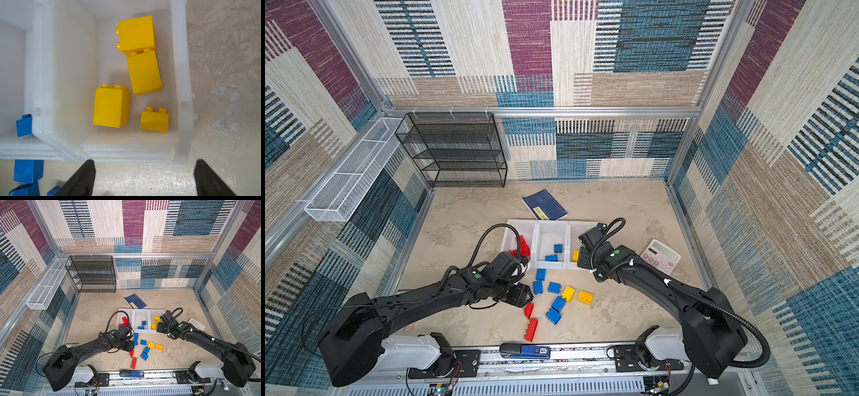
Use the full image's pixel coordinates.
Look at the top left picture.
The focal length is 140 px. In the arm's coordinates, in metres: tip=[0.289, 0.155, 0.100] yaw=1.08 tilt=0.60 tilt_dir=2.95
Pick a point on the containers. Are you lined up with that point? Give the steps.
Containers: at (182, 62)
Spot straight below the gripper: (152, 150)
Gap right in the image ≈ 0.028 m
Gap up in the image ≈ 0.068 m
Image right, in the arm's axes = (cos(yaw), sin(yaw)) = (cos(1.08), sin(1.08)) = (0.471, 0.882)
Image up, in the arm's axes = (-sin(yaw), cos(yaw)) = (-0.882, 0.471)
Move = gap right × image right + gap up × image up = 0.028 × (0.471, 0.882) + 0.068 × (-0.882, 0.471) = (-0.047, 0.057) m
New position = tip + move = (0.289, 0.155) + (-0.047, 0.057) = (0.242, 0.212) m
Distance to move = √((-0.047)² + 0.057²) = 0.074 m
Lined up (within 0.02 m)? 0.074 ≥ 0.02, so no
